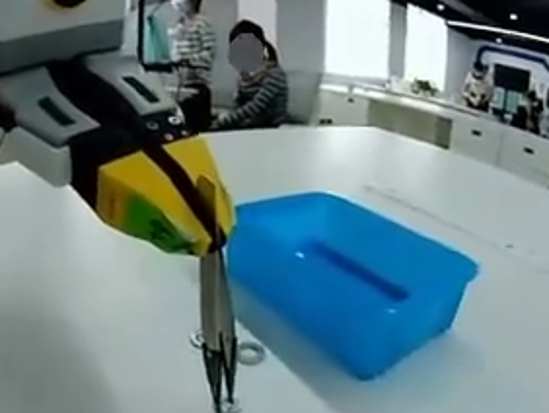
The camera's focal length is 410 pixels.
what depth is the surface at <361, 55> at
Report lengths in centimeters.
about 531.0 cm
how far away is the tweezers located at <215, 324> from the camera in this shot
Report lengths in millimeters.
about 159 mm
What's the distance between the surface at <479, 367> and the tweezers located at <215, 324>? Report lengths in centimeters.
about 19.5 cm
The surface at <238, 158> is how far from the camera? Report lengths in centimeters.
about 71.2 cm
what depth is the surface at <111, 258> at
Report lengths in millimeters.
about 335 mm
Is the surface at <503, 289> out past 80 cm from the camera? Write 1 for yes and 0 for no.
0
